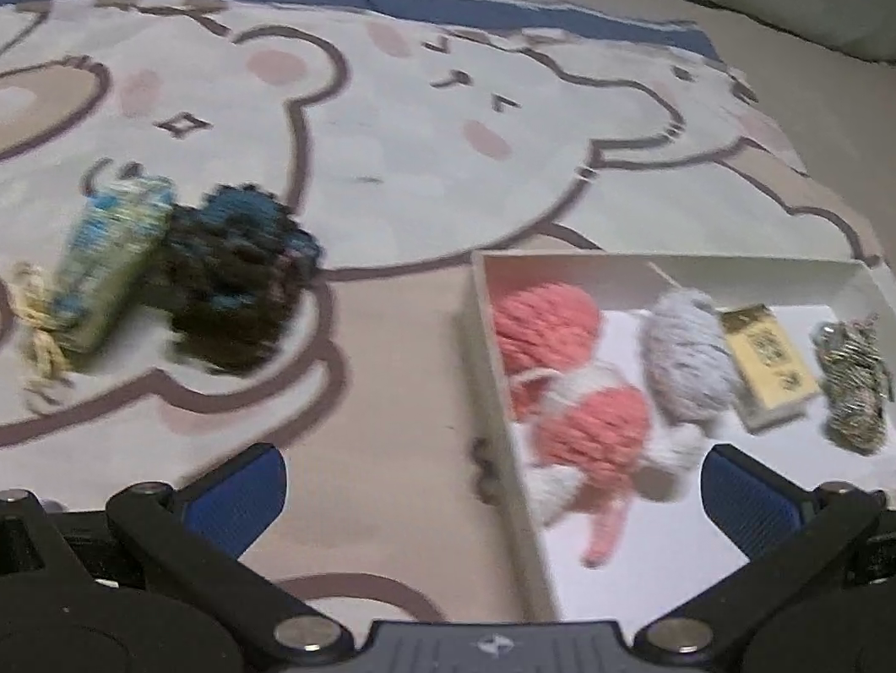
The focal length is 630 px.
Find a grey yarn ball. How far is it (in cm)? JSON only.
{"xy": [690, 367], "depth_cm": 33.1}
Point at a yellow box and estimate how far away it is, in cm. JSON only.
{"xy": [766, 367], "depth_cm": 35.9}
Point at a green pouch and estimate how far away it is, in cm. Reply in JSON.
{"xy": [111, 270], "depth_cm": 23.9}
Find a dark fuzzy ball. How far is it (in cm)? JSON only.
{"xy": [238, 291], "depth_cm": 27.0}
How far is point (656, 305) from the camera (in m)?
0.39
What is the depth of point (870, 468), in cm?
36.5
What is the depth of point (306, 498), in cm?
26.7
